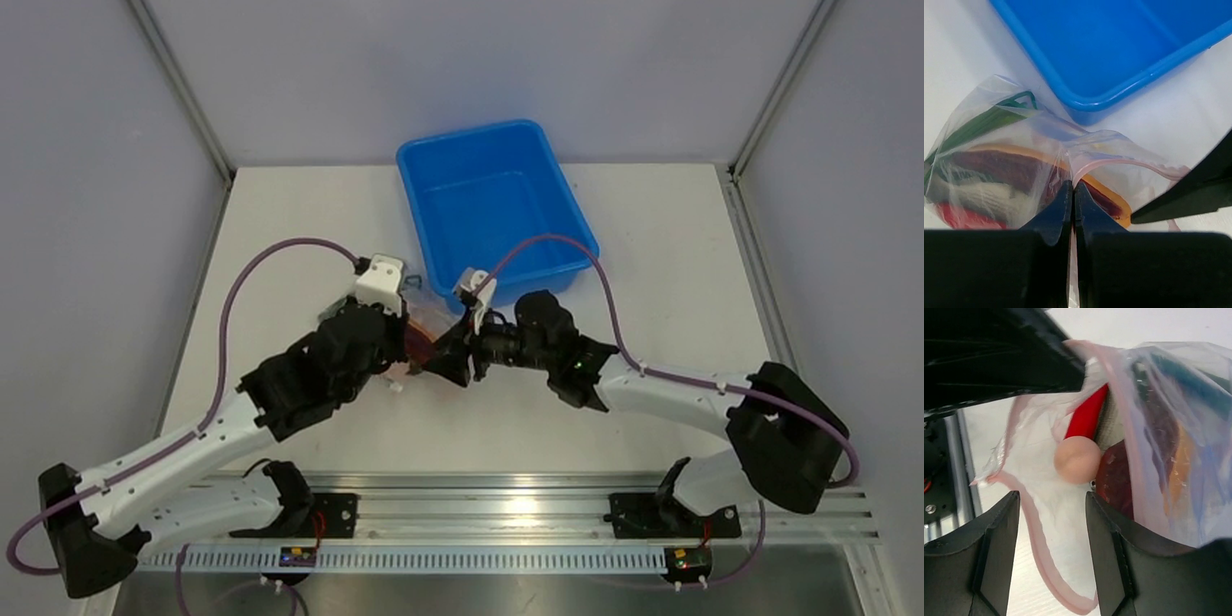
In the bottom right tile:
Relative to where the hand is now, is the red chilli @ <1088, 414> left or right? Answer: Right.
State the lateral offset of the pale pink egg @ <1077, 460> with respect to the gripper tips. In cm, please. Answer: 2.5 cm right.
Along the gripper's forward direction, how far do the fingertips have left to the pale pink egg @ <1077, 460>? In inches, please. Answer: 3.7 in.
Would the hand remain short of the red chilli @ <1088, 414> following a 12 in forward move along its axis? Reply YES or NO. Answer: NO.
